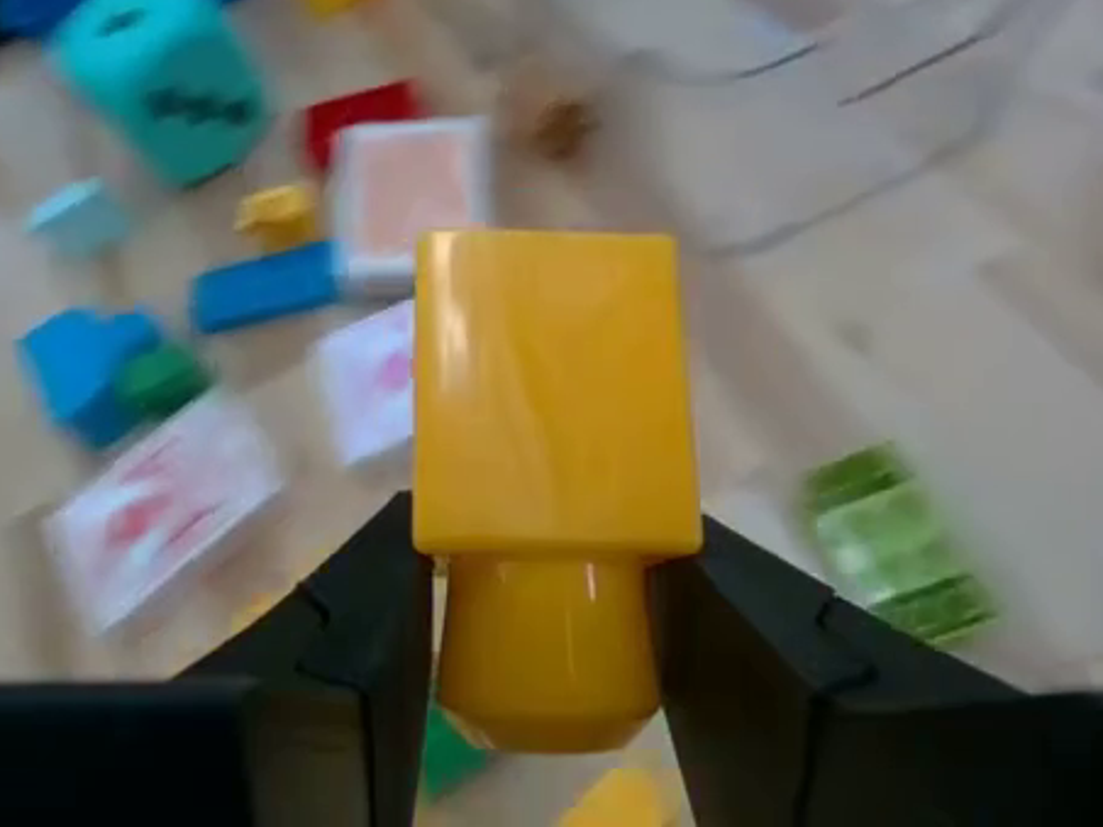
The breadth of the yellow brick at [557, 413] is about 0.032 m.
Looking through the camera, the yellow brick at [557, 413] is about 0.091 m away.
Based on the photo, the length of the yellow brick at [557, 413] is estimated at 0.061 m.
